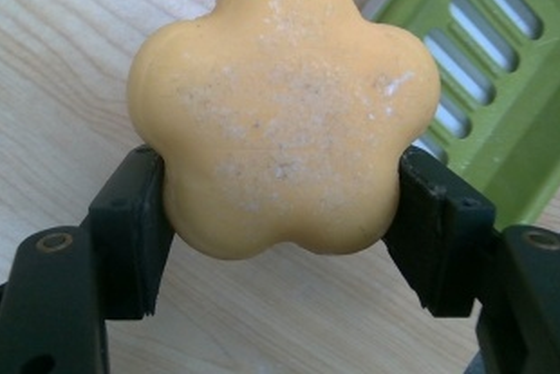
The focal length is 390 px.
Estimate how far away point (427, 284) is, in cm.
7.8
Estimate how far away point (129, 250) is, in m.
0.069
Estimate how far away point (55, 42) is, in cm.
13.5
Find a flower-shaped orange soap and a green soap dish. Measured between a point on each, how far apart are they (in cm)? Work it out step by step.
Flower-shaped orange soap: pixel (280, 107), depth ~ 7.1 cm
Green soap dish: pixel (557, 58), depth ~ 16.8 cm
Gap in the image plane ~ 13.0 cm
Depth gap = 16.8 - 7.1 = 9.7 cm
Total distance = sqrt(gap in the image plane**2 + depth gap**2) = sqrt(13.0**2 + 9.7**2) = 16.2 cm
